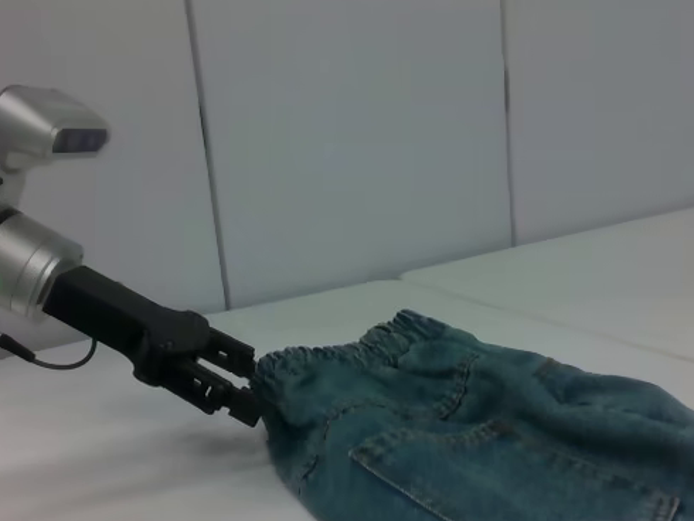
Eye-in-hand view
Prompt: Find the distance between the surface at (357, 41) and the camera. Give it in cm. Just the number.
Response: 100.1

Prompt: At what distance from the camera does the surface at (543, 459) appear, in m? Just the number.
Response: 0.498

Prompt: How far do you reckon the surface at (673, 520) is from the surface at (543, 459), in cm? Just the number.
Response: 8.5

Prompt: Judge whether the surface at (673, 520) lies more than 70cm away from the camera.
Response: no

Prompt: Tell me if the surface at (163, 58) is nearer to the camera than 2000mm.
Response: yes

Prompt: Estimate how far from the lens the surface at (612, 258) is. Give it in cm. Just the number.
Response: 102.0

